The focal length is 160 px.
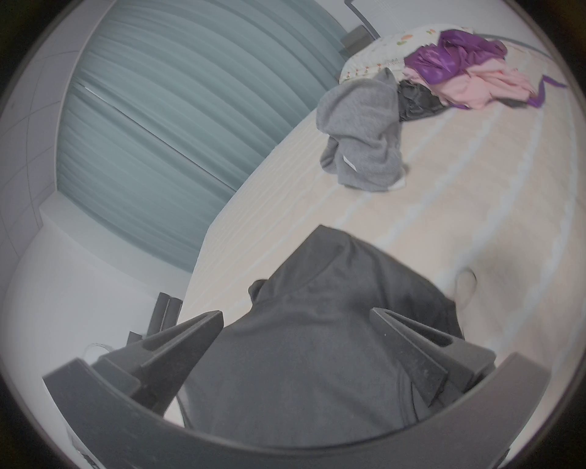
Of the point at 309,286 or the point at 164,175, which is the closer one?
the point at 309,286

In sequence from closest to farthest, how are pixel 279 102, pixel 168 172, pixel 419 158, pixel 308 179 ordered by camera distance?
pixel 419 158 → pixel 308 179 → pixel 279 102 → pixel 168 172

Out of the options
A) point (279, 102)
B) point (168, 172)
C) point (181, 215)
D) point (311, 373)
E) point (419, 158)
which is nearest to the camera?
point (311, 373)

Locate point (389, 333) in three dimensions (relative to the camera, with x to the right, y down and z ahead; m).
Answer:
(0.049, 0.051, 0.065)

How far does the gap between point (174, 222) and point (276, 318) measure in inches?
76.74

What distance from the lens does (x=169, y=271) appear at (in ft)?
6.34

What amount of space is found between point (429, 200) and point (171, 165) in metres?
1.75

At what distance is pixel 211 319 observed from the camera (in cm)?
7.7

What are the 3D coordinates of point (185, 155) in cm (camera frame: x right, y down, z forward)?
(-94.7, -70.2, 114.5)

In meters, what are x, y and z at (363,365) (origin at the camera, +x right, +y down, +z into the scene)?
(0.068, 0.125, 0.117)

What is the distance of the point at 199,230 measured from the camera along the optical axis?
1711mm

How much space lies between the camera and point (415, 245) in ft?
0.47

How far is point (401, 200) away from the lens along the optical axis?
177 mm

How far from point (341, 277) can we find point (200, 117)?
1.50 m

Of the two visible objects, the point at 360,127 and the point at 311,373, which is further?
the point at 360,127

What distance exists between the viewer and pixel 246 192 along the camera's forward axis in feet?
2.81

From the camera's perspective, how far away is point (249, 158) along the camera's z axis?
1.27m

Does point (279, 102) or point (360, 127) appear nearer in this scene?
point (360, 127)

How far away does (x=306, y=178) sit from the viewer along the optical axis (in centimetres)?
39.6

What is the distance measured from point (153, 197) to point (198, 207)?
0.54 meters

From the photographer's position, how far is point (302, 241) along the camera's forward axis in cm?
25.2

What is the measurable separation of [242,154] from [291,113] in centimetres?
53.9

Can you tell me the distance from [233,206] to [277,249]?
29.08 inches
